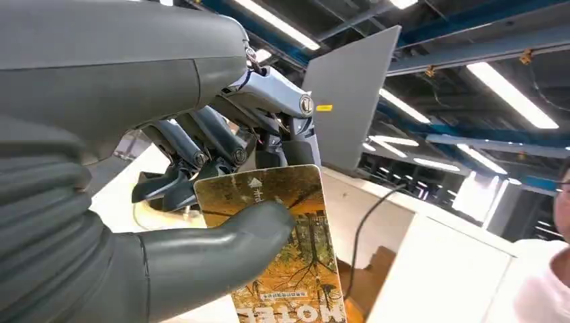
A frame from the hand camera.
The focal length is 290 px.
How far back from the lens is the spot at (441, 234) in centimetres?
38.3cm
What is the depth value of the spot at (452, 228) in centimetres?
38.6cm
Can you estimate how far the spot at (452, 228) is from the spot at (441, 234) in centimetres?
1.8cm
